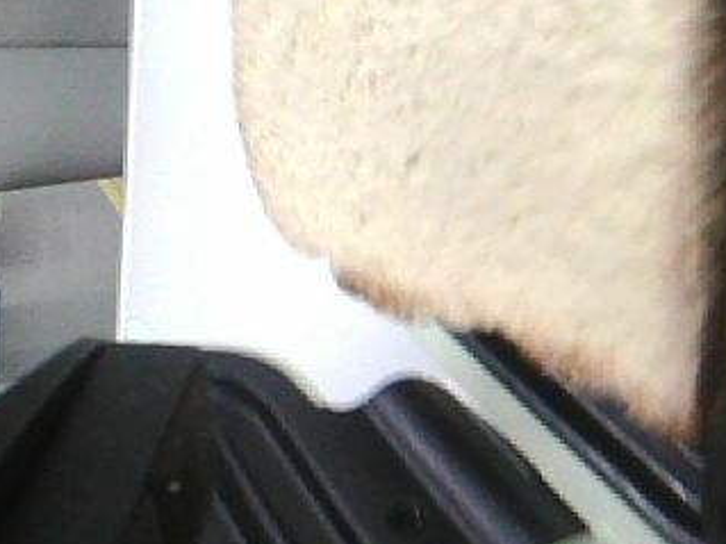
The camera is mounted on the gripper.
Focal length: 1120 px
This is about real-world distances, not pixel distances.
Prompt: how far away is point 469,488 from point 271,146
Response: 9.2 centimetres

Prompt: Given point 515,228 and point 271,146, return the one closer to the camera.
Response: point 515,228

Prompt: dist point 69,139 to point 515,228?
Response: 97.2 centimetres

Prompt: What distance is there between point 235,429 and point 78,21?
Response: 97.9 centimetres

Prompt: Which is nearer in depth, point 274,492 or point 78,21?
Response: point 274,492

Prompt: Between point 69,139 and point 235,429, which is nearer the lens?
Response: point 235,429

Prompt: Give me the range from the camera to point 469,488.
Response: 18.5 centimetres

